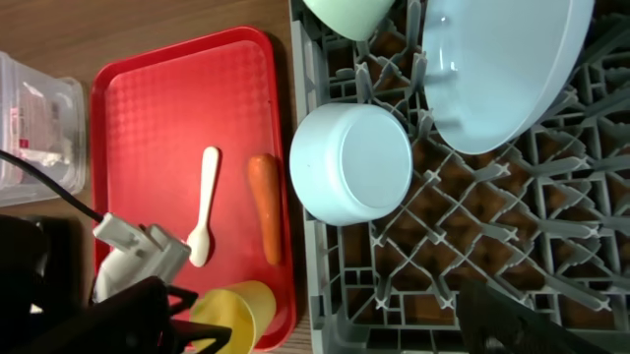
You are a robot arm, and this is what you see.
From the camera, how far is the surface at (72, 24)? 52.2 cm
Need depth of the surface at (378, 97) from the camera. 36.2 cm
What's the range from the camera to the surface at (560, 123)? 31.2 cm
